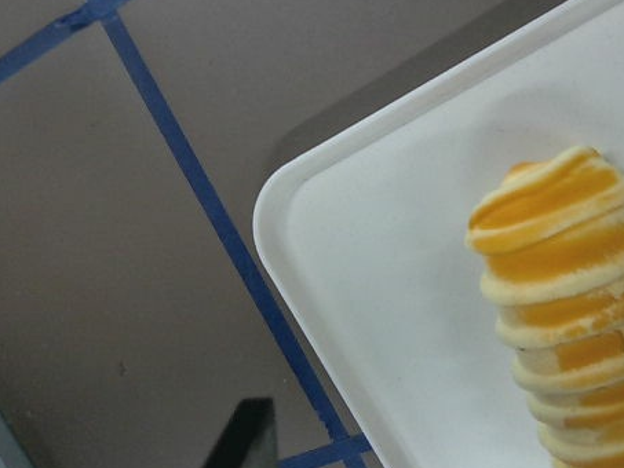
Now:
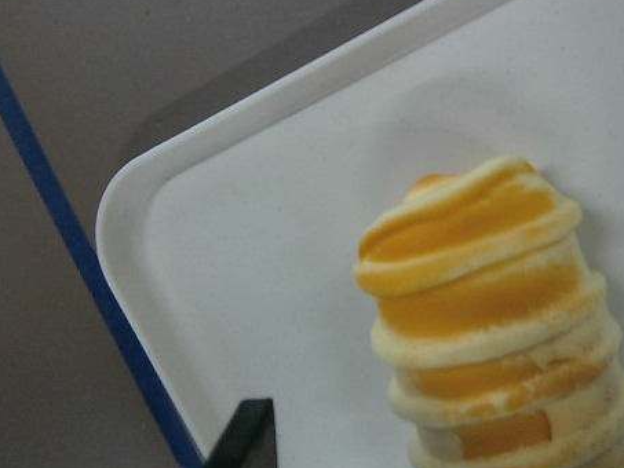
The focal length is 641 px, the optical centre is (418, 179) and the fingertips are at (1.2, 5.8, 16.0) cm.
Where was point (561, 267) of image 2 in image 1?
out of view
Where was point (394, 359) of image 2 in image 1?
[504, 300]
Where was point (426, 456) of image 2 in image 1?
[528, 374]
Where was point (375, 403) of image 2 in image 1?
[477, 345]
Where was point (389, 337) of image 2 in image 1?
[498, 285]
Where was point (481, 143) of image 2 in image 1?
[555, 137]
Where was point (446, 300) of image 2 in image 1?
[543, 253]
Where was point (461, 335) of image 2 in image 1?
[556, 277]
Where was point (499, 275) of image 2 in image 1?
[582, 232]
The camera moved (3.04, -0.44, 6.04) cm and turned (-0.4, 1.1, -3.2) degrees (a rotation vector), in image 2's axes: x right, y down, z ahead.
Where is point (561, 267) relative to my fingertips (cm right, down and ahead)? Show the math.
Same point in image 1: out of view, so can't triangulate
Depth ≈ 16.4 cm
Right of the camera = (x − centre x) × depth / focal length = (561 − 418) × 16.4 / 641 = 3.7 cm
Down from the camera = (y − centre y) × depth / focal length = (267 − 179) × 16.4 / 641 = 2.3 cm
From the fingertips = (right, down, depth) − fingertips = (3.7, 2.3, 16.4) − (1.2, 5.8, 16.0) = (2.5, -3.5, 0.4) cm
Between the fingers? no
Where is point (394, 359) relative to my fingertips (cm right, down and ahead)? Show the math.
Same point in image 1: (504, 300)
Lens distortion: small
With the camera's turn undone = (504, 300) rotated by (0.4, -1.1, 3.2) degrees = (485, 299)
Parallax in x = 485 − 394 = 91 px
Pixels from centre = 485 − 418 = 67 px
Depth = (focal length × move right − pixels from centre × move ahead) / parallax = (641 × 3.04 − 67 × 6.04) / 91 = (1948.64 − 404.68) / 91 = 1543.96 / 91 = 17.0 cm
Right of the camera = (x − centre x) × depth / focal length = (394 − 418) × 17.0 / 641 = -0.6 cm
Down from the camera = (y − centre y) × depth / focal length = (359 − 179) × 17.0 / 641 = 4.8 cm
From the fingertips = (right, down, depth) − fingertips = (-0.6, 4.8, 17.0) − (1.2, 5.8, 16.0) = (-1.8, -1.0, 1.0) cm
Between the fingers? maybe
